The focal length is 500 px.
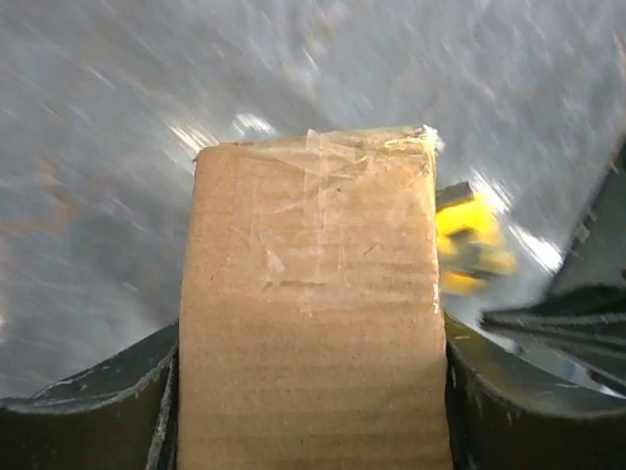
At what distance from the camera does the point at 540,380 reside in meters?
0.091

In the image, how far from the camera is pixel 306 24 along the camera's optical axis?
0.861ft

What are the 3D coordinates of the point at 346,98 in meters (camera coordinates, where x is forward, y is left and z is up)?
(0.277, -0.019, 0.076)

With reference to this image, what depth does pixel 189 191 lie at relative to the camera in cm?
24.2

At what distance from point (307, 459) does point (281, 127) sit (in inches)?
7.69

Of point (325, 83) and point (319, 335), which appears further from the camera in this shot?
point (325, 83)

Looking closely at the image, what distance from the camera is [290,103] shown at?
0.262m

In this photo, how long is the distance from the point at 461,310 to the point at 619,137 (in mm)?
215

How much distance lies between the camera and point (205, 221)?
0.106m

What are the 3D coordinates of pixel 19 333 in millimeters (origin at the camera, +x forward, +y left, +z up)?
(213, 125, -42)

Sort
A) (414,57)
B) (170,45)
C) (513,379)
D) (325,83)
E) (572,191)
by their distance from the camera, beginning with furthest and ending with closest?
(572,191) → (414,57) → (325,83) → (170,45) → (513,379)

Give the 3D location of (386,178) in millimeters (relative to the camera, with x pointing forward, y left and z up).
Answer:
(108, -16, 12)

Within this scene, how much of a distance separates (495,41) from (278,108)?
0.168m

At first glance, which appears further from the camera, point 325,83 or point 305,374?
point 325,83

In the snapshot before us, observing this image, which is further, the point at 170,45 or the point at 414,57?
the point at 414,57

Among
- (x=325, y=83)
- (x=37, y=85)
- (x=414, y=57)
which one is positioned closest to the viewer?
(x=37, y=85)

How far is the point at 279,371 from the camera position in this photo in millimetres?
97

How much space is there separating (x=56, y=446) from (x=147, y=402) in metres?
0.018

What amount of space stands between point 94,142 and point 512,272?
282 millimetres

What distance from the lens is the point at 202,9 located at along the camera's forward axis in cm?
23.7

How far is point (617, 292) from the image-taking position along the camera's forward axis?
0.922 feet

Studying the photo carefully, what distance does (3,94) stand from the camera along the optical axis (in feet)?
0.665

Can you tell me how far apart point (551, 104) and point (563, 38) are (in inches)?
1.95
